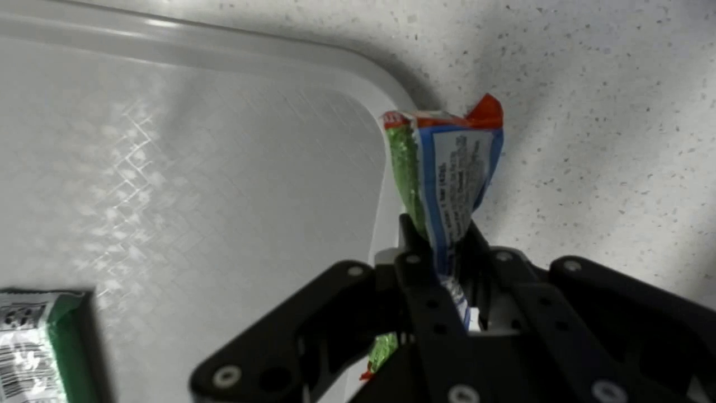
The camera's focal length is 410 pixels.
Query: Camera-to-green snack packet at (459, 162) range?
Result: 13.7 centimetres
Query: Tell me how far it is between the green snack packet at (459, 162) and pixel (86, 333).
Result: 23.9 centimetres
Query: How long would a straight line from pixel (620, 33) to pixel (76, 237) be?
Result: 31.0 centimetres
